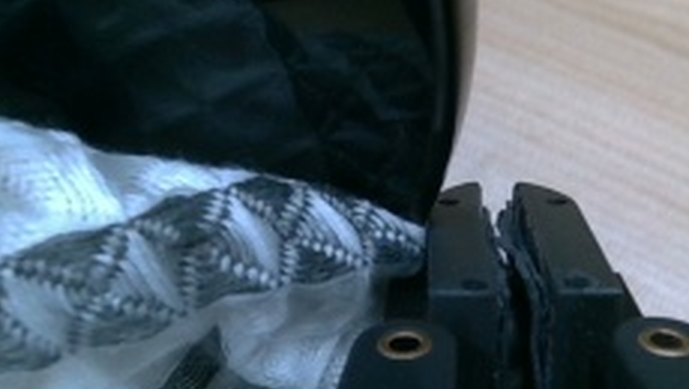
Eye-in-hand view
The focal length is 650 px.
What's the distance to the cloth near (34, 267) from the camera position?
6.8cm
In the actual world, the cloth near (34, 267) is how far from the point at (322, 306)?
3.1cm
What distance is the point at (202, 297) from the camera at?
7.3cm
